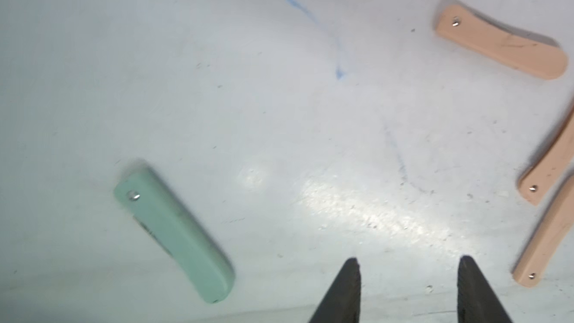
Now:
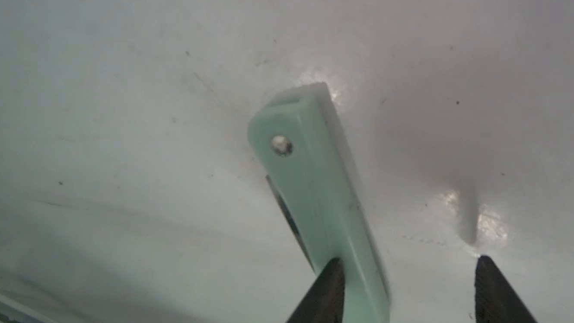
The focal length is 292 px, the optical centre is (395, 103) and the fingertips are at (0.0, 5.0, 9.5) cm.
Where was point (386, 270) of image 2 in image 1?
[221, 246]
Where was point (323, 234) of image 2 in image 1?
[173, 236]
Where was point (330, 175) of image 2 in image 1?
[163, 202]
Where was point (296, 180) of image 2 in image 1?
[145, 210]
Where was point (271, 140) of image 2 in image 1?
[128, 195]
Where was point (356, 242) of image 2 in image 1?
[191, 234]
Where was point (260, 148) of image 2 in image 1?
[123, 201]
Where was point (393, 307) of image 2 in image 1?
[235, 269]
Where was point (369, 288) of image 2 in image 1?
[209, 260]
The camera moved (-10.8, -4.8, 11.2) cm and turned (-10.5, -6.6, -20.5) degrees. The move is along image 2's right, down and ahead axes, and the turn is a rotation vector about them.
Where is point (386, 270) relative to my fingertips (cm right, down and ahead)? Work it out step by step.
In image 1: (221, 246)
Lens distortion: small
Without the rotation = (221, 246) rotated by (10.5, 6.6, 20.5) degrees = (245, 124)
Parallax in y = 124 - 270 = -146 px
Pixels from centre = 124 - 103 = 21 px
Depth = (focal length · move down - pixels from centre · move ahead) / parallax = (292 · (-4.8) - 21 · 11.2) / (-146) = (-1401.6 - 235.2) / (-146) = -1636.8 / (-146) = 11.2 cm
Right of the camera ≈ -0.4 cm
Down from the camera ≈ 6.0 cm
Offset = (right, down, depth) - fingertips = (-0.4, 6.0, 11.2) - (0.0, 5.0, 9.5) = (-0.4, 1.0, 1.7) cm
Between the fingers? maybe
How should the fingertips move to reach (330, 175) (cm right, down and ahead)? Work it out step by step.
In image 1: (163, 202)
Lens distortion: small
Without the rotation = (163, 202) rotated by (10.5, 6.6, 20.5) degrees = (208, 69)
Parallax in x = 208 - 330 = -122 px
Pixels from centre = 208 - 395 = -187 px
Depth = (focal length · move right - pixels from centre · move ahead) / parallax = (292 · (-10.8) - (-187) · 11.2) / (-122) = (-3153.6 - (-2094.4)) / (-122) = -1059.2 / (-122) = 8.7 cm
Right of the camera = (x - centre x) · depth / focal length = (330 - 395) · 8.7 / 292 = -1.9 cm
Down from the camera = (y - centre y) · depth / focal length = (175 - 103) · 8.7 / 292 = 2.1 cm
Offset = (right, down, depth) - fingertips = (-1.9, 2.1, 8.7) - (0.0, 5.0, 9.5) = (-1.9, -2.9, -0.8) cm
Between the fingers? no
